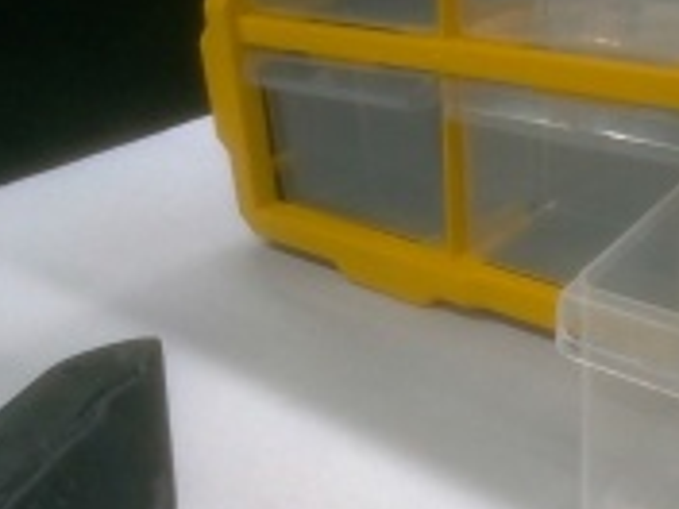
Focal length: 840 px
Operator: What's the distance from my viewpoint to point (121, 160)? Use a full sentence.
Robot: The distance from the camera to point (121, 160) is 0.603 m.
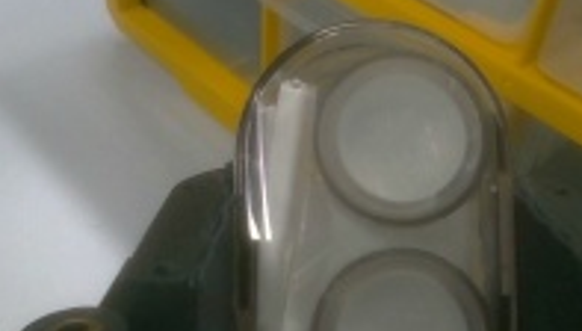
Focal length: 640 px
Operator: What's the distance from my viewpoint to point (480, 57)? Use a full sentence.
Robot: The distance from the camera to point (480, 57) is 0.204 m.
